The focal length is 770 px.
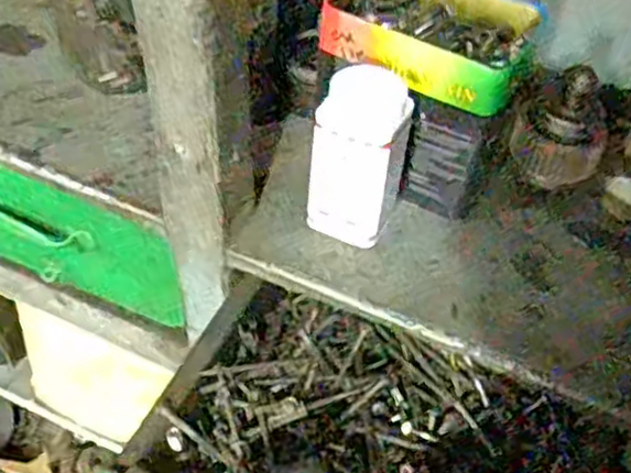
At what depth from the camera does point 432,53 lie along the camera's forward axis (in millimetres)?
457

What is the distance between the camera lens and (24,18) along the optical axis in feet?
2.141

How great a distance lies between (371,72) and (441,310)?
0.150 metres

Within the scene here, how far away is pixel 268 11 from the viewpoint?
55.2 centimetres

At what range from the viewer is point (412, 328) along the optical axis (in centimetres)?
46.0

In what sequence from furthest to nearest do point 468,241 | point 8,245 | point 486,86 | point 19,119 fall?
point 8,245
point 19,119
point 468,241
point 486,86

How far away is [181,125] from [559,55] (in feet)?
1.020

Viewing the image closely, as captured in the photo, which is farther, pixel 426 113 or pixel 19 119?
pixel 19 119

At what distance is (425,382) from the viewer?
480mm

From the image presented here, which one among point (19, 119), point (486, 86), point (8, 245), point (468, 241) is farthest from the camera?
point (8, 245)

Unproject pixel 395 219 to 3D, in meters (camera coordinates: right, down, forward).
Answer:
(0.054, -0.011, 0.516)

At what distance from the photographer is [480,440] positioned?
463mm

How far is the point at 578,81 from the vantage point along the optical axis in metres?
0.494

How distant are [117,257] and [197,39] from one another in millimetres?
239

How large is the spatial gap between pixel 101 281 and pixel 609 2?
430 mm

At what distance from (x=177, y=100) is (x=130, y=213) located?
5.20 inches

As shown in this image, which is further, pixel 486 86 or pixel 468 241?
pixel 468 241

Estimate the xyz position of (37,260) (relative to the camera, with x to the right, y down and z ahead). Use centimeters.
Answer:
(-21.8, 1.9, 62.9)

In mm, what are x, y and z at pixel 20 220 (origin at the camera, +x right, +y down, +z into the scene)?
(-219, -11, 598)

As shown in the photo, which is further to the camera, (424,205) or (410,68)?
(424,205)

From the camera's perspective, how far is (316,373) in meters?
0.498

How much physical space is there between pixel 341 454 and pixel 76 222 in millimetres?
257

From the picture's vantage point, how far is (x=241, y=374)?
19.61 inches
